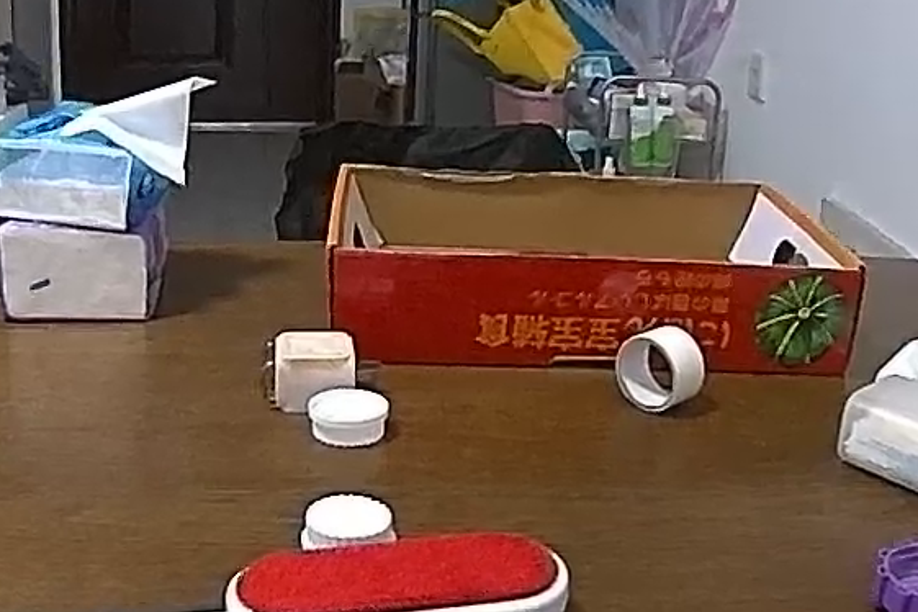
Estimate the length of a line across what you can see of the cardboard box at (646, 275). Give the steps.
True span ≈ 32.2 cm
Opposite edges: (330, 263), (863, 284)
Span in the image = sqrt((863 - 330)^2 + (284 - 263)^2) = 533 px
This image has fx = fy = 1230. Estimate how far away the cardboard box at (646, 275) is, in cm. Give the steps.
Depth = focal length * true span / span in the image = 1230 * 32.2 / 533 = 74.3 cm
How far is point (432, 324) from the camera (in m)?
0.72
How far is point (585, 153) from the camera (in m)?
2.49
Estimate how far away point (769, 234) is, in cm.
86.7
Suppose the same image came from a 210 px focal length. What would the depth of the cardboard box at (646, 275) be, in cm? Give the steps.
Depth = focal length * true span / span in the image = 210 * 32.2 / 533 = 12.7 cm
